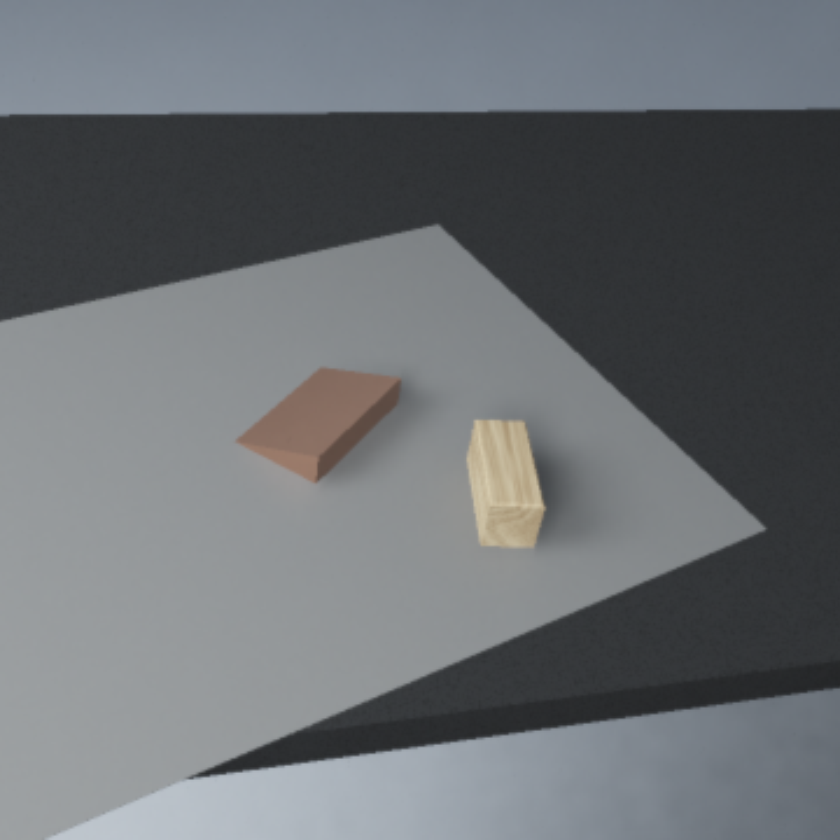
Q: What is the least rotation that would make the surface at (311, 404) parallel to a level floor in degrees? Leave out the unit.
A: 20
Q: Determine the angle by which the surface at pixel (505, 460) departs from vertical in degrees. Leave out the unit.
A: 90
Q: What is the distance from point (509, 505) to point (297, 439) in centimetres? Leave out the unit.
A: 13
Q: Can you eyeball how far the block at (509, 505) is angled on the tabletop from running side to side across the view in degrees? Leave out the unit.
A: 86
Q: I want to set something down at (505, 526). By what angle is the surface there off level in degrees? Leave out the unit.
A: 90
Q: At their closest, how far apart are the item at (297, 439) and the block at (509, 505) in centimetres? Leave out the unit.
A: 6
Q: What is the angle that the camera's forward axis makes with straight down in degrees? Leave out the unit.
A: 50
